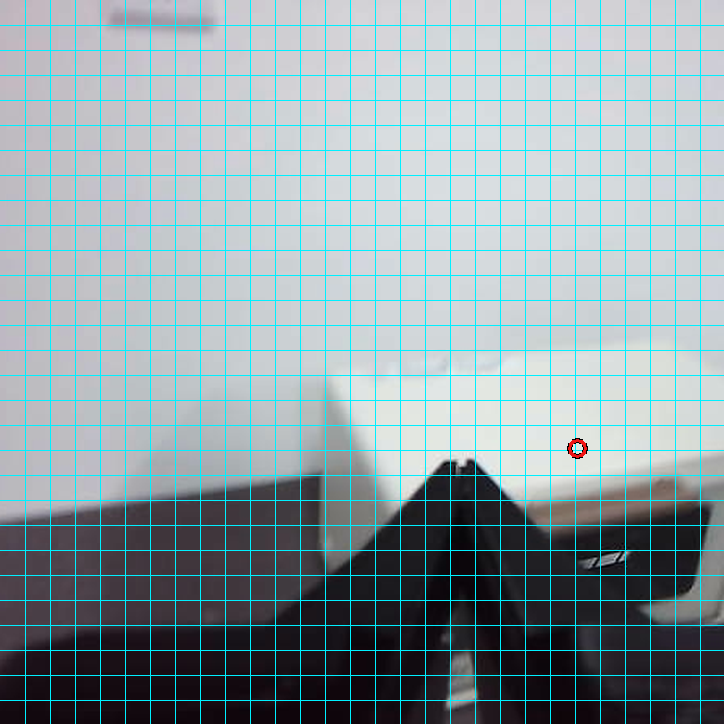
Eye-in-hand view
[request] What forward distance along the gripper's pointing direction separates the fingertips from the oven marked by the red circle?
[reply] Approx. 371 mm
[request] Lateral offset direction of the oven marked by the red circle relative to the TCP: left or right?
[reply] Right
